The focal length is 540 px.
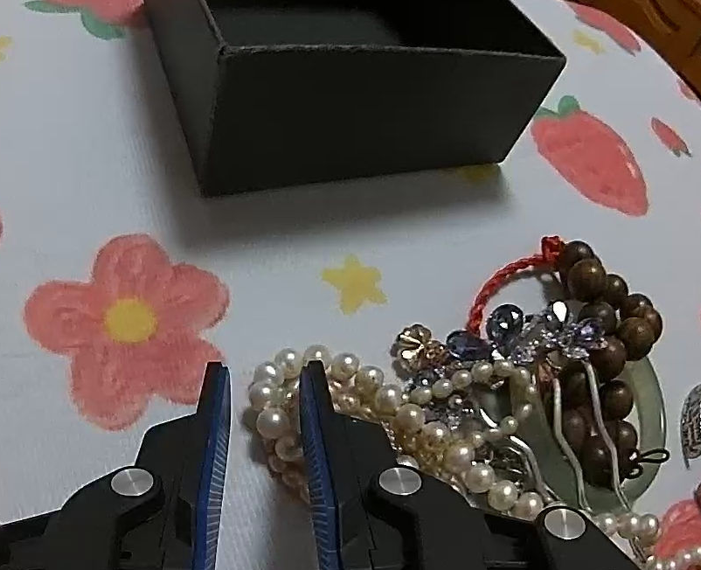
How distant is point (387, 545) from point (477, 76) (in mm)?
142

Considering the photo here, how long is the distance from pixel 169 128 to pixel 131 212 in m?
0.04

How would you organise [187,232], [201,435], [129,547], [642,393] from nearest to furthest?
[129,547] → [201,435] → [187,232] → [642,393]

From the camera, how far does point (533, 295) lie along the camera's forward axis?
186mm

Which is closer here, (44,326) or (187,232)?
(44,326)

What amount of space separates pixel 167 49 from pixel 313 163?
72 millimetres

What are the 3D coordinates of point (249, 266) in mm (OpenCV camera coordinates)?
(-30, -5, 156)

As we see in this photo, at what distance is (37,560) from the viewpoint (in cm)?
6.2

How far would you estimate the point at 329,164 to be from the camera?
0.572 feet

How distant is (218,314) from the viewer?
0.476 feet

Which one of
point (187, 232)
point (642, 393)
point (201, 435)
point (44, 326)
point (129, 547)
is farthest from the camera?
point (642, 393)

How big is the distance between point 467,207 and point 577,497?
0.364 feet

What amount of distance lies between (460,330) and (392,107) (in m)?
0.07

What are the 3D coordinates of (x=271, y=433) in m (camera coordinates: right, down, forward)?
(-0.019, 0.036, 0.128)

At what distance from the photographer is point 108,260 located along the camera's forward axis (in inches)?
5.60

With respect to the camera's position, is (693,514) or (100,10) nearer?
(693,514)

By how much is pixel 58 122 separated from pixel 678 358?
0.849ft

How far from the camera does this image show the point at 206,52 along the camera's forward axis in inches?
5.09

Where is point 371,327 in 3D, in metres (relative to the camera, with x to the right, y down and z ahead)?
(0.006, 0.012, 0.158)

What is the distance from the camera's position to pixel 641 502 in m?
0.15

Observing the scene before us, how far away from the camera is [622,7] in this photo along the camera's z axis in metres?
1.14

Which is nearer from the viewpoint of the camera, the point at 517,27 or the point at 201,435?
the point at 201,435

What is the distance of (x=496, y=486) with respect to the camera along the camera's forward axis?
0.423 ft
